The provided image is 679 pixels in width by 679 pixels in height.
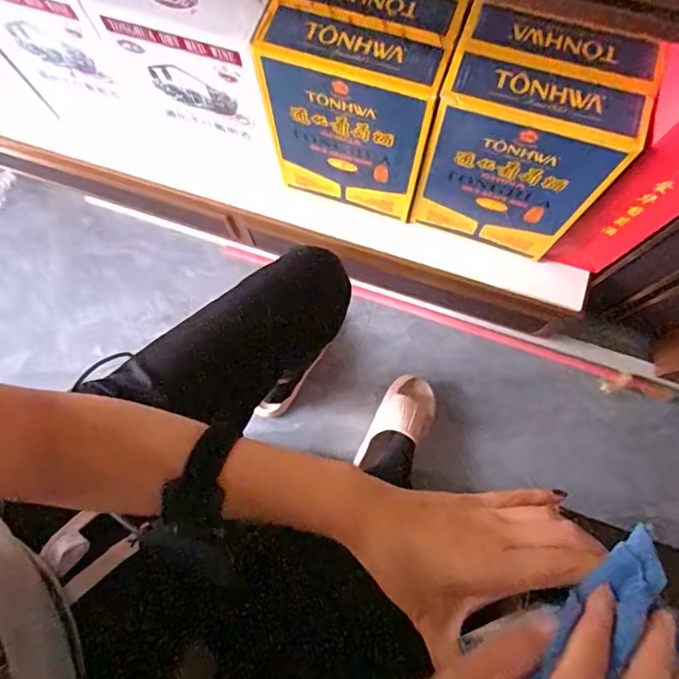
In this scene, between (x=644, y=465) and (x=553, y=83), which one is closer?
(x=553, y=83)

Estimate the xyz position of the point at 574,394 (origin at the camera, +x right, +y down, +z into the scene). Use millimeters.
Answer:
(465, 107, 980)

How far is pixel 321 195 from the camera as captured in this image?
2.899 ft

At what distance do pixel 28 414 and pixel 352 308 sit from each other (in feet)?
2.577

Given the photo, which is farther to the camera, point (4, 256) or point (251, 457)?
point (4, 256)

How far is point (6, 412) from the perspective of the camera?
0.265m

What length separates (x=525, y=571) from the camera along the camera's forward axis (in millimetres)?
274

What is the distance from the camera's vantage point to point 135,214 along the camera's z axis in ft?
3.489

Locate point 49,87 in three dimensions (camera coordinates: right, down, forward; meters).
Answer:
(-0.495, -0.431, 0.823)

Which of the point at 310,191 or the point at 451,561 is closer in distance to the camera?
the point at 451,561

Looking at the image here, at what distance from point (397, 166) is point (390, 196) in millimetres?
90

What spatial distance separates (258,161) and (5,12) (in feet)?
1.311

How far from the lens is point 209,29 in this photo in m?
0.602

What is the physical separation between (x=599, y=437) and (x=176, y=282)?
3.034 ft

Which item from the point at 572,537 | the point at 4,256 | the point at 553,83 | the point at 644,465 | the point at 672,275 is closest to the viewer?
the point at 572,537

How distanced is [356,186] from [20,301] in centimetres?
79.6

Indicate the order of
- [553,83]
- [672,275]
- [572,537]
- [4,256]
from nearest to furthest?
[572,537], [553,83], [672,275], [4,256]

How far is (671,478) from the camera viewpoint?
96.4 cm

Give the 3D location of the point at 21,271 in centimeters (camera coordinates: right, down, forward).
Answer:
(-70.1, -15.2, 108.1)

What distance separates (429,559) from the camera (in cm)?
29.1

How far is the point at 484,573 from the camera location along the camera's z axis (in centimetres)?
27.9

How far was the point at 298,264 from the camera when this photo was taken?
616 mm

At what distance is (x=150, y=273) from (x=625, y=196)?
91.0 centimetres
